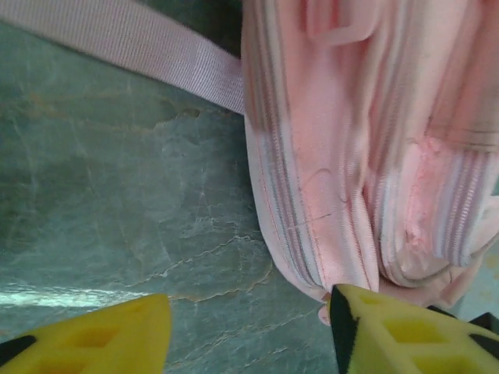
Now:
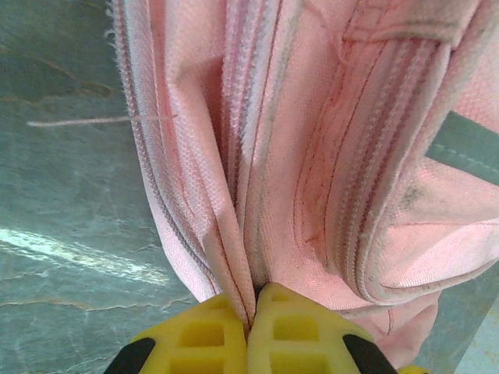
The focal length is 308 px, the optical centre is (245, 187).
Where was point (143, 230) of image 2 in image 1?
[229, 224]
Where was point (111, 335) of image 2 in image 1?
[214, 321]
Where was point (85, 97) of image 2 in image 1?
[184, 119]
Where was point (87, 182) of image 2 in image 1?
[189, 190]
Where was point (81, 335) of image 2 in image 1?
[193, 324]
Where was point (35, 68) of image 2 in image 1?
[150, 102]
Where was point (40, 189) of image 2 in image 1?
[158, 201]
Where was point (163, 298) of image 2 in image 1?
[247, 282]
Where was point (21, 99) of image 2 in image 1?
[142, 128]
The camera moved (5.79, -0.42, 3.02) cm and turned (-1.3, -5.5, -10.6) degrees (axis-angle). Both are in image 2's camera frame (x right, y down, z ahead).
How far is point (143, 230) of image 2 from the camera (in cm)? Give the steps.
Same point in image 1: (229, 224)
Lens distortion: small
Corrected for the turn = (229, 224) rotated by (1.3, 5.5, 10.6) degrees = (253, 216)
Shift in x = 253 - 143 = 110 px
Pixels from centre = 253 - 245 = 8 px
Depth = (focal length * move right - pixels from centre * move ahead) / shift = (308 * 5.79 - 8 * 3.02) / 110 = (1783.32 - 24.16) / 110 = 1759.16 / 110 = 16.0 cm
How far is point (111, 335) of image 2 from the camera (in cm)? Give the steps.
Same point in image 1: (214, 321)
Lens distortion: small
Corrected for the turn = (214, 321) rotated by (1.3, 5.5, 10.6) degrees = (221, 307)
Shift in x = 221 - 111 = 110 px
Pixels from centre = 221 - 245 = -24 px
Depth = (focal length * move right - pixels from centre * move ahead) / shift = (308 * 5.79 - (-24) * 3.02) / 110 = (1783.32 - (-72.48)) / 110 = 1855.8 / 110 = 16.9 cm
